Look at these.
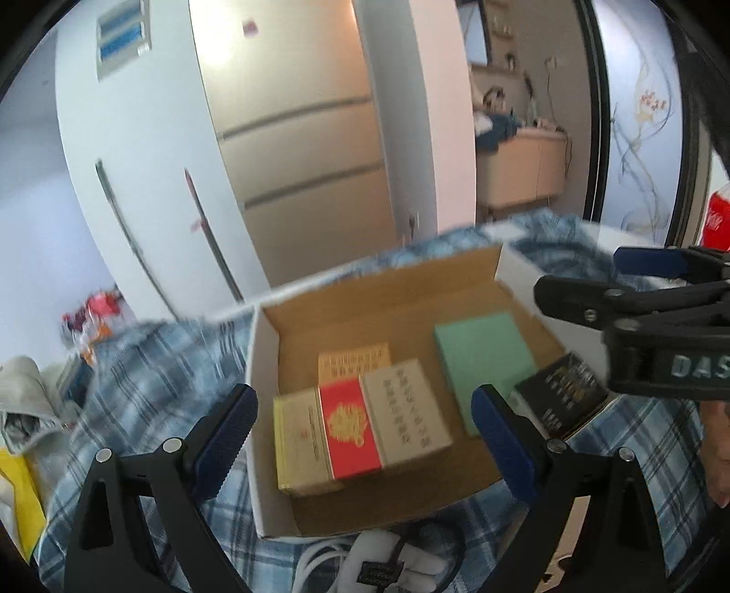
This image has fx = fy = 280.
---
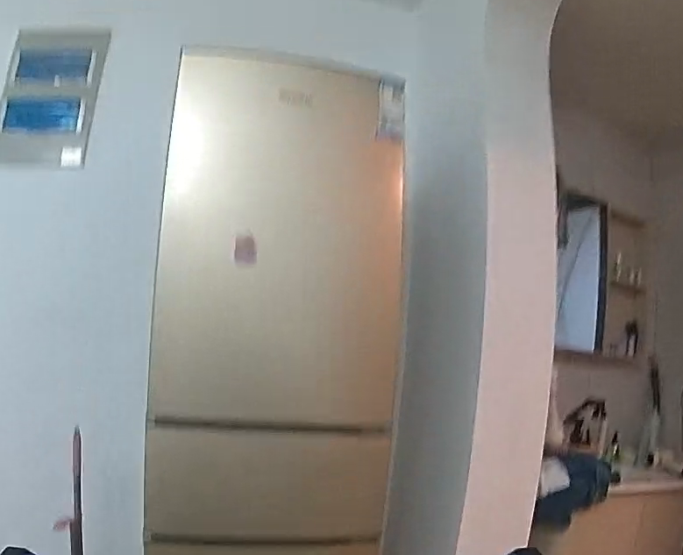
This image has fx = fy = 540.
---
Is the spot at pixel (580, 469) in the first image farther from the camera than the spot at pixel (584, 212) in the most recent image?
No.
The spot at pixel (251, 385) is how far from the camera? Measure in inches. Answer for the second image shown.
41.9 inches.
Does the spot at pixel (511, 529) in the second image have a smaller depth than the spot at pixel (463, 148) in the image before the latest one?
No.
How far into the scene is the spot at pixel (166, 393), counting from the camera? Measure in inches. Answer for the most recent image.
39.9 inches.
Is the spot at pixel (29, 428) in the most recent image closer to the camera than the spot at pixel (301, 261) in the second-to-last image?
No.
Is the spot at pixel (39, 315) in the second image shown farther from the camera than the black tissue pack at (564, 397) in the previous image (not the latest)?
Yes.
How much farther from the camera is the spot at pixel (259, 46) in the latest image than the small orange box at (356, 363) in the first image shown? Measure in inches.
61.1 inches.
